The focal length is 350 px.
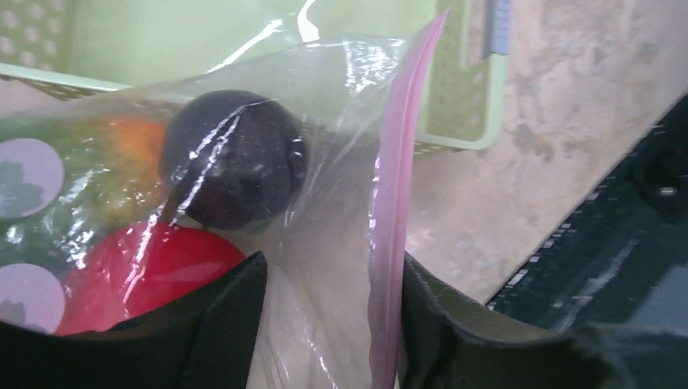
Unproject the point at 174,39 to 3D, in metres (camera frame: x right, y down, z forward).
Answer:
(-0.129, -0.116, 0.254)

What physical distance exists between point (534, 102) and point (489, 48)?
13.4cm

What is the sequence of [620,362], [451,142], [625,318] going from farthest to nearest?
[625,318], [451,142], [620,362]

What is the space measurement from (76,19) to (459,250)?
1.099 feet

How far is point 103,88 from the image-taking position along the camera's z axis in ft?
0.558

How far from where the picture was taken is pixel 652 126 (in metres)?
0.358

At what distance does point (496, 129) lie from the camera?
217 millimetres

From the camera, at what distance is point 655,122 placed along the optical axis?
360mm

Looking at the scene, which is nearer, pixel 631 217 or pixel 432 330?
pixel 432 330

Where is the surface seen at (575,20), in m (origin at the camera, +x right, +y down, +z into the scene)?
(0.225, -0.176, 0.343)

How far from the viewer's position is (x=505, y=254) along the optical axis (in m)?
0.310

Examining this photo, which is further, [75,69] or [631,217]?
[631,217]

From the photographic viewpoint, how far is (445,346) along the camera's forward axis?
0.074m

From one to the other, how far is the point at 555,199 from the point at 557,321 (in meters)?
0.111

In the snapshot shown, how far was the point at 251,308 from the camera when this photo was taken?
11.9 cm

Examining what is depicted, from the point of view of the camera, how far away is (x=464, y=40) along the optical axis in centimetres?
25.4

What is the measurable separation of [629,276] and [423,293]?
345 mm

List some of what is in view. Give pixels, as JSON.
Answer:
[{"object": "zip-top bag", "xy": [324, 122]}]
